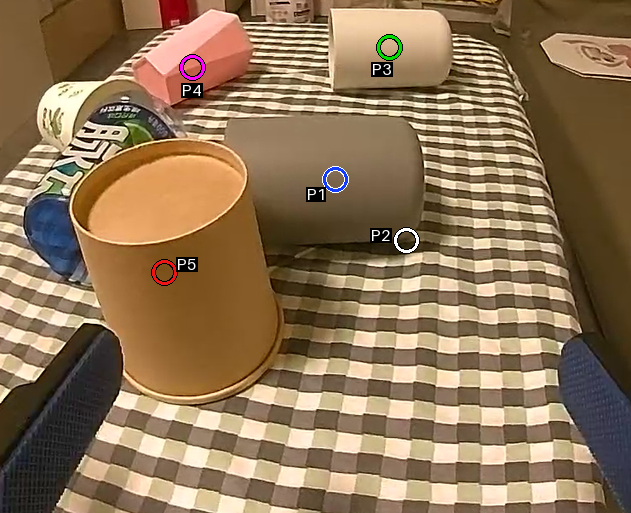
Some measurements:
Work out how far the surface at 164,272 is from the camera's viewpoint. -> 7.1 inches.
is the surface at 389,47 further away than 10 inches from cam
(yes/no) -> Yes.
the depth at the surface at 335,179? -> 10.0 inches.
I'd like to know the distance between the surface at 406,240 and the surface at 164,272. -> 6.2 inches.
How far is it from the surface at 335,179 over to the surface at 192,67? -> 8.6 inches.
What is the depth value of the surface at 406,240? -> 11.7 inches.
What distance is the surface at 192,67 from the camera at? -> 15.8 inches.
